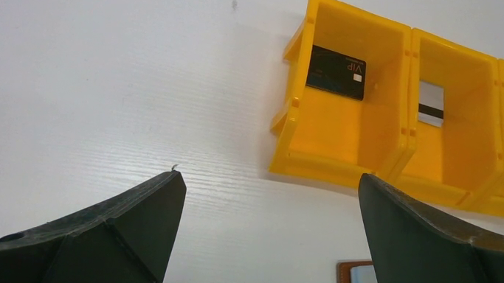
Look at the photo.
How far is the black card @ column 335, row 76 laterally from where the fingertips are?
6.8 centimetres to the right.
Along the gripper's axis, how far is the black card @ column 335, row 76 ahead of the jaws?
Roughly 22.6 centimetres.
